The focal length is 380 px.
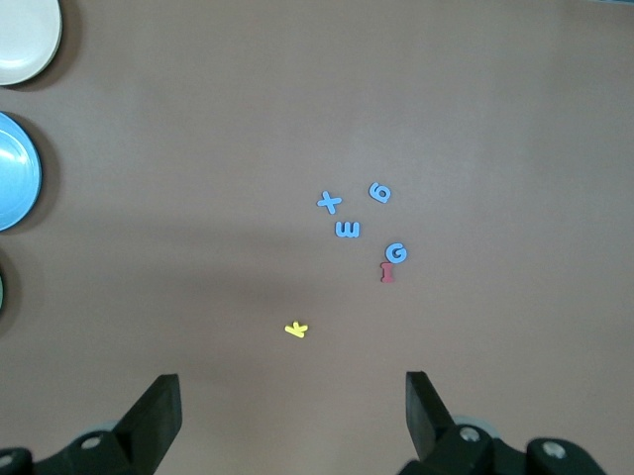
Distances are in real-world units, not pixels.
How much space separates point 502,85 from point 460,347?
0.417 m

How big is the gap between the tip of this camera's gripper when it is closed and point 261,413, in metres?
0.546

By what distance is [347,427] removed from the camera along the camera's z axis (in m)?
0.646

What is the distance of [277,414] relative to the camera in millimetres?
648

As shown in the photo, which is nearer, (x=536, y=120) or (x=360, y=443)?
(x=536, y=120)

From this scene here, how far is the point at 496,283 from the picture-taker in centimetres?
61.1

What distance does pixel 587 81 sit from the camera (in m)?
0.571

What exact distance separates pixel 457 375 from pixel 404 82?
47.7 cm

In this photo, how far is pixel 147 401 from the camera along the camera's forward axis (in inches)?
4.94

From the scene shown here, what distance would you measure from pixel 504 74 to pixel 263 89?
0.368 m

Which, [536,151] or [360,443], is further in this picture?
[360,443]

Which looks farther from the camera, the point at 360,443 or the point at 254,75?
the point at 360,443

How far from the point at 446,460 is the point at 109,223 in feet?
2.142

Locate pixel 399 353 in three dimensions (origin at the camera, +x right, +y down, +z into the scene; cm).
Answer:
(13.2, 18.9, 62.9)

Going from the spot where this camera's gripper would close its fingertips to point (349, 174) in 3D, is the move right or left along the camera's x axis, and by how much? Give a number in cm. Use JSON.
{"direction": "right", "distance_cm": 5.8}

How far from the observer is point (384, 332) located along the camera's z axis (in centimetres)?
62.6

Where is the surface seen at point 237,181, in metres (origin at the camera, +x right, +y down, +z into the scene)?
(-0.130, -0.091, 0.608)

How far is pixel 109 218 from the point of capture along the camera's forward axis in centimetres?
62.1

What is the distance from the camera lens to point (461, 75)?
1.896ft

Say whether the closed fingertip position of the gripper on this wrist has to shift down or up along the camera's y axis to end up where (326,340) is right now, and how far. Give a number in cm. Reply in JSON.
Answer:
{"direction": "down", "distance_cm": 10.8}

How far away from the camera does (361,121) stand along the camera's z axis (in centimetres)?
59.1

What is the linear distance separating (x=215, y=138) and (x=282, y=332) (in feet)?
1.089

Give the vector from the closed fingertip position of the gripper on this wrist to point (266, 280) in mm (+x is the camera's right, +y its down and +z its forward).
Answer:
(-74, 8, 460)

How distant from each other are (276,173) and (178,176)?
0.517 feet

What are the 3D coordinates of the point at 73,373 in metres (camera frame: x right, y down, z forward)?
(-0.421, 0.231, 0.651)
